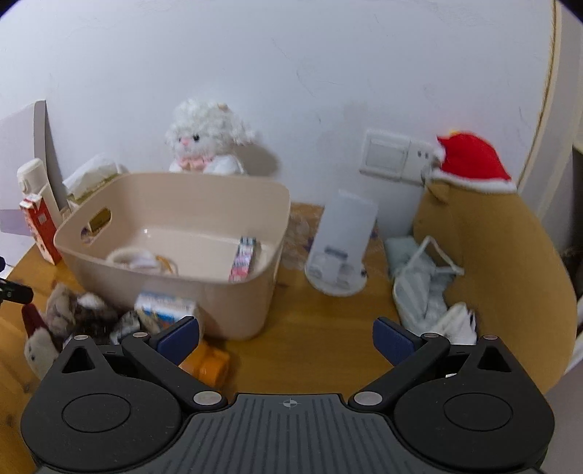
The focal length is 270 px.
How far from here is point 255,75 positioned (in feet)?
1.326

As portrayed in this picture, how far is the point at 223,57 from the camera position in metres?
0.382

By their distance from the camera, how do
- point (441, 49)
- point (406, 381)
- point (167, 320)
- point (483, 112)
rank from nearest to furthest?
point (406, 381) → point (167, 320) → point (441, 49) → point (483, 112)

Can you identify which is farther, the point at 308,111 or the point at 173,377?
the point at 308,111

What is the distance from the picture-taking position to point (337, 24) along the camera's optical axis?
1.079ft

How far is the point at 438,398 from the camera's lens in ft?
0.170

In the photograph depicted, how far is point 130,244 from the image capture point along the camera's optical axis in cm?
42.2

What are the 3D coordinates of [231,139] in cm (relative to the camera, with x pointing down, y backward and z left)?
(-18.7, -40.4, 9.3)

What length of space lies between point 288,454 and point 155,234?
476 millimetres

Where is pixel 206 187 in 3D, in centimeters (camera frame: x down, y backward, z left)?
(-10.4, -39.4, 12.6)

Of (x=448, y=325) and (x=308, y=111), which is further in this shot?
(x=308, y=111)

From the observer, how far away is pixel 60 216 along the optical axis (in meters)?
0.414

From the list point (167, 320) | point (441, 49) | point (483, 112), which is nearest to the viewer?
point (167, 320)

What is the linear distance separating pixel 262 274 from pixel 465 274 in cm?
32.0

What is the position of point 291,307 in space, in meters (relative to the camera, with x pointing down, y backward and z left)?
(0.069, -0.360, -0.003)

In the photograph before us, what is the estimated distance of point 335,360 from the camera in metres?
0.305

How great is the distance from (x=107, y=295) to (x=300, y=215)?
0.375 metres

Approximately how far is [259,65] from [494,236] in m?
0.472

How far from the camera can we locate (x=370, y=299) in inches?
14.96

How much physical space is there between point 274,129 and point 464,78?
38.6 cm

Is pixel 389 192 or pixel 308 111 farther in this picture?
pixel 389 192

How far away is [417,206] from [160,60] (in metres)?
0.613

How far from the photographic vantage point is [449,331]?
0.332 metres
